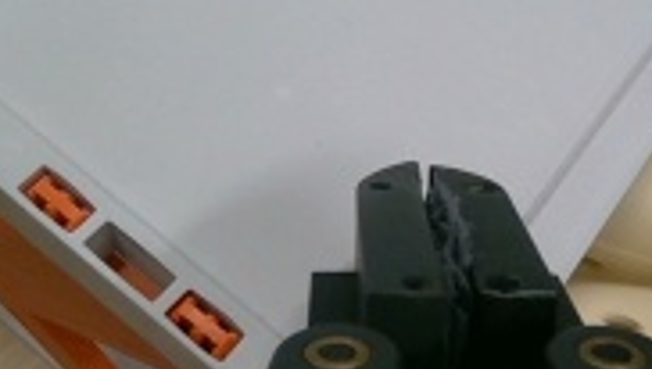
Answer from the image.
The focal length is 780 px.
**Tell me the distance between point (x=256, y=159) and point (x=363, y=8). (Unit: mm)**
Straight line: 39 millimeters.

**What distance separates point (x=571, y=188) from the camera in mm?**
Somewhere near 113 millimeters.

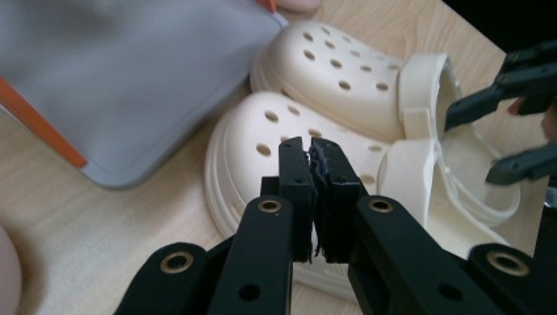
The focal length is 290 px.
**Tell me the distance between point (x=108, y=129) and point (x=401, y=25). (Unit: mm)**
Straight line: 382 millimeters.

**What distance separates point (x=250, y=108) from the camera in mm?**
Somewhere near 185 millimeters.

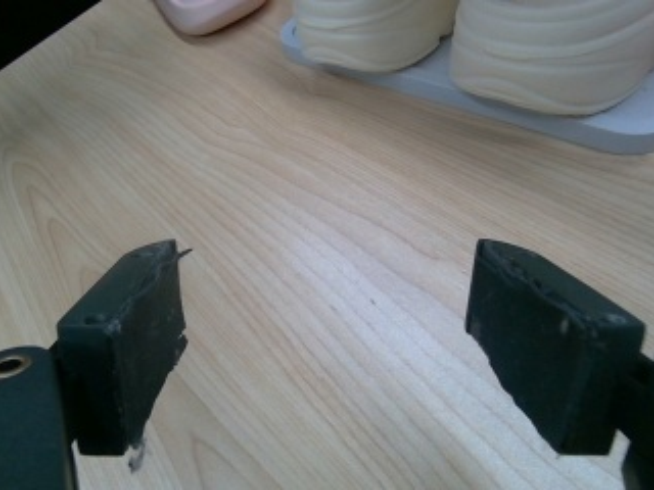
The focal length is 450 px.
**Tell me the distance between point (x=276, y=197) and point (x=385, y=170). (Unit: mm)**
Straight line: 60 millimeters.

**What distance separates point (x=276, y=197) from the camera in mm?**
Somewhere near 244 millimeters.

